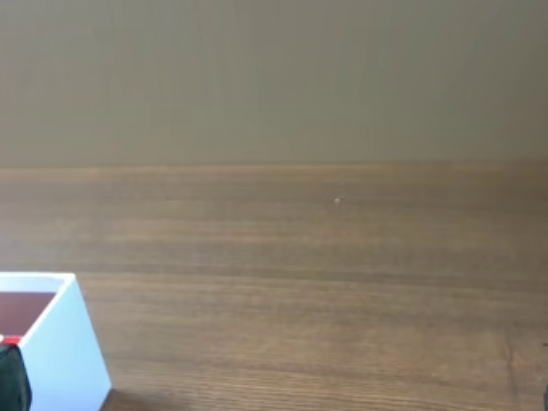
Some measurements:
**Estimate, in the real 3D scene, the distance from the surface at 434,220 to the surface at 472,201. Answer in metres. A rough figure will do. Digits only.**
0.06

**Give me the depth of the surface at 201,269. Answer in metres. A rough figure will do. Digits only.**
0.46

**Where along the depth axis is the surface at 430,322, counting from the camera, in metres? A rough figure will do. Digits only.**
0.37

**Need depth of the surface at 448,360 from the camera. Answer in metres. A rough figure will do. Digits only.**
0.34

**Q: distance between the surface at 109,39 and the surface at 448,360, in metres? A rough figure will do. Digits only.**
0.50

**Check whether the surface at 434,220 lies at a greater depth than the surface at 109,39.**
Nope

